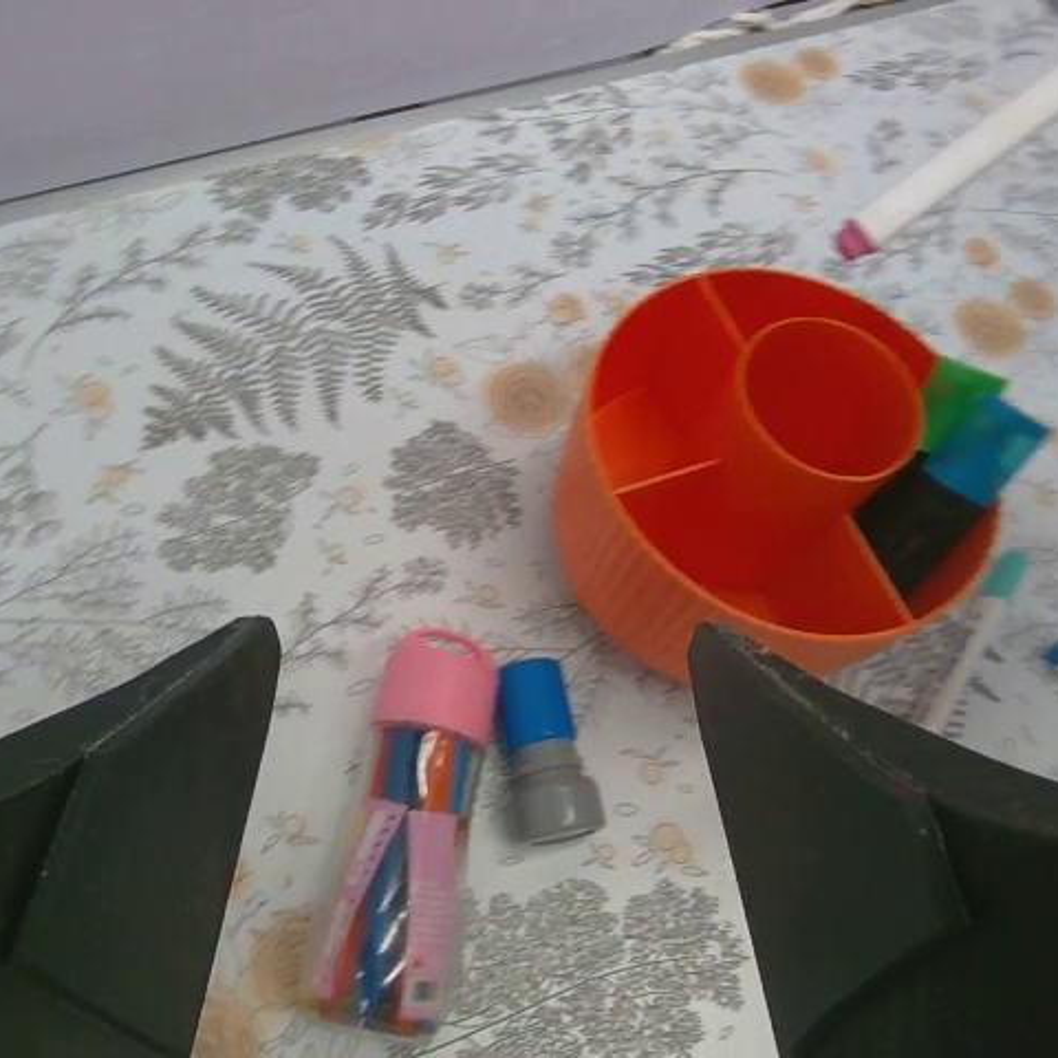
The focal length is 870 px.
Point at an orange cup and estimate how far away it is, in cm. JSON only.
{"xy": [743, 486], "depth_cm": 28.5}
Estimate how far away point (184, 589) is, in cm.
34.4
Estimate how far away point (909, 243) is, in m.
0.483
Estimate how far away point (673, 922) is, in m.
0.314
